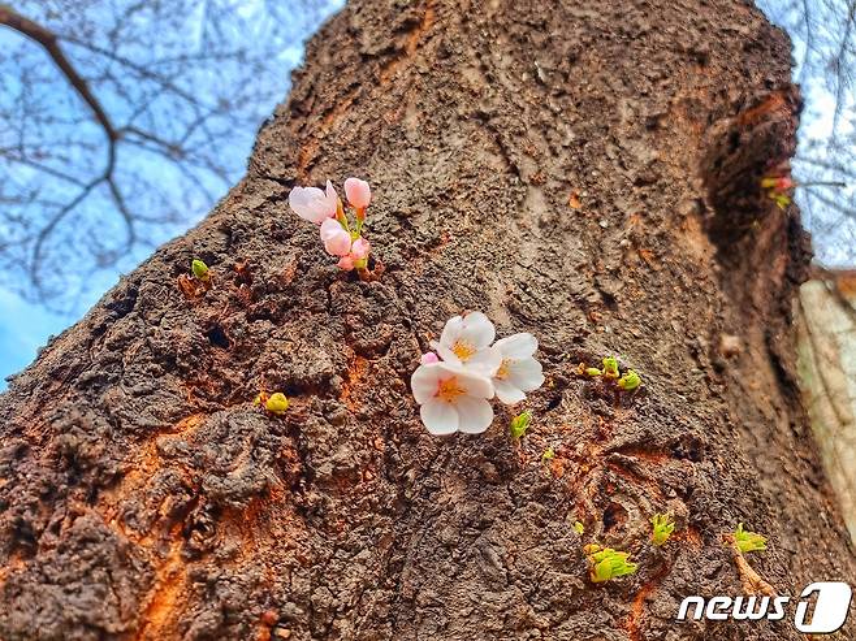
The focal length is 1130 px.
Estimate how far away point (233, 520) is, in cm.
38.6
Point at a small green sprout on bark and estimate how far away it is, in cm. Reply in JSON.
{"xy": [612, 376], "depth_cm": 45.2}
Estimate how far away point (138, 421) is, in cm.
39.6
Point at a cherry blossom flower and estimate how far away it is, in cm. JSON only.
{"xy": [452, 399], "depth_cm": 41.1}
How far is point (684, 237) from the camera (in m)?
0.559
